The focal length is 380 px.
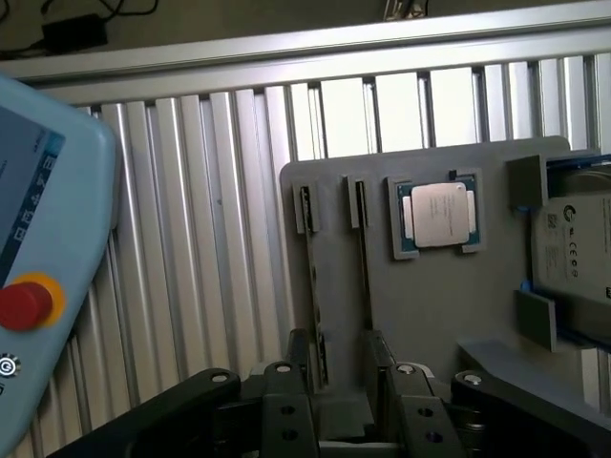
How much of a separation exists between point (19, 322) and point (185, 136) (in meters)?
0.162

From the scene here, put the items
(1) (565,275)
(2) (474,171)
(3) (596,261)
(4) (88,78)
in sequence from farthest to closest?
(4) (88,78) > (2) (474,171) > (1) (565,275) > (3) (596,261)

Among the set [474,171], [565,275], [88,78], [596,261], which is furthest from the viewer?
[88,78]

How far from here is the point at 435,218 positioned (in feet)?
0.838

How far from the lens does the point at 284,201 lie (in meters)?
0.274

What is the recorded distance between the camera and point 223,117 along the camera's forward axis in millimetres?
277

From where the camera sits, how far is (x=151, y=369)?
0.936ft

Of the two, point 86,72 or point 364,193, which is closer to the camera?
point 364,193

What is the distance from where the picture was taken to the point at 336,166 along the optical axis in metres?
0.270

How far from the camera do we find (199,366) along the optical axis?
285 mm

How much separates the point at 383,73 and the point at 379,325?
0.184 m

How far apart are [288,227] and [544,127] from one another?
0.202 meters

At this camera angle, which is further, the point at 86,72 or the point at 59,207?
the point at 86,72

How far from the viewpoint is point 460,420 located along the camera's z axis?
0.311 feet

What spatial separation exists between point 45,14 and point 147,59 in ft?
4.031

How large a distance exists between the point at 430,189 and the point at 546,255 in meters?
0.088

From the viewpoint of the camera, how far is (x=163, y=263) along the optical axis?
28.3 centimetres

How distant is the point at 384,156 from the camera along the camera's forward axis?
0.268 metres

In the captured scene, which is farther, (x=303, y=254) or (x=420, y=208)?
(x=303, y=254)

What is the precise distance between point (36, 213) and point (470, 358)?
307mm

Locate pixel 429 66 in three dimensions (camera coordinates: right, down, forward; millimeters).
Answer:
(91, -122, 272)

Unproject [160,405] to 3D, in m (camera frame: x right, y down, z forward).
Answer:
(-0.034, 0.040, 0.087)

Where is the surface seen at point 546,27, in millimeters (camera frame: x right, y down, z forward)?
(176, -150, 270)
